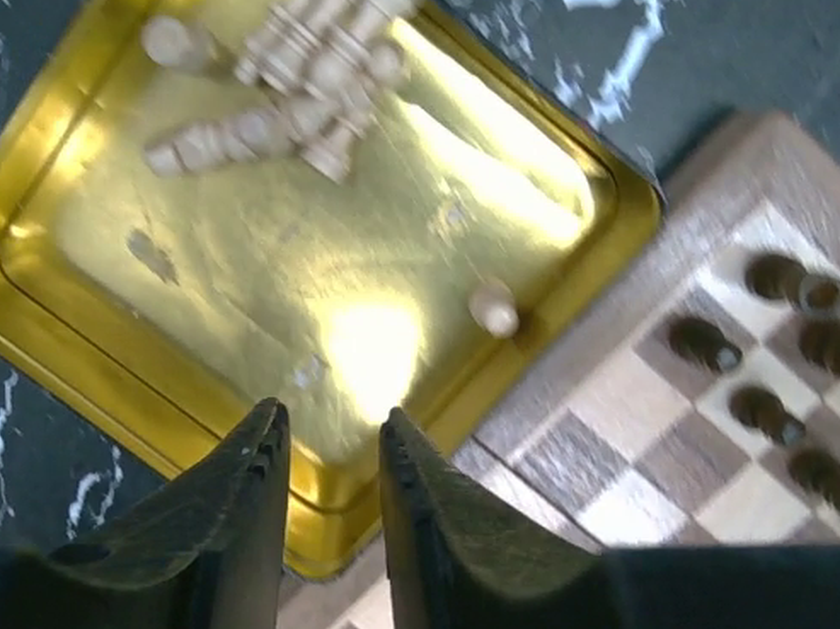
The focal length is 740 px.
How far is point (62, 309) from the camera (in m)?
0.279
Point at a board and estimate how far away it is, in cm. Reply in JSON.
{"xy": [614, 452], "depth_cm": 25.7}
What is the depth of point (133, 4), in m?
0.232
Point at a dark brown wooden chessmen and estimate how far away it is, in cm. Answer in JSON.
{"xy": [779, 278], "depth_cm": 22.5}
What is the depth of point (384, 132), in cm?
25.5
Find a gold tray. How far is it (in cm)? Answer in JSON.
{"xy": [193, 295], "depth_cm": 27.6}
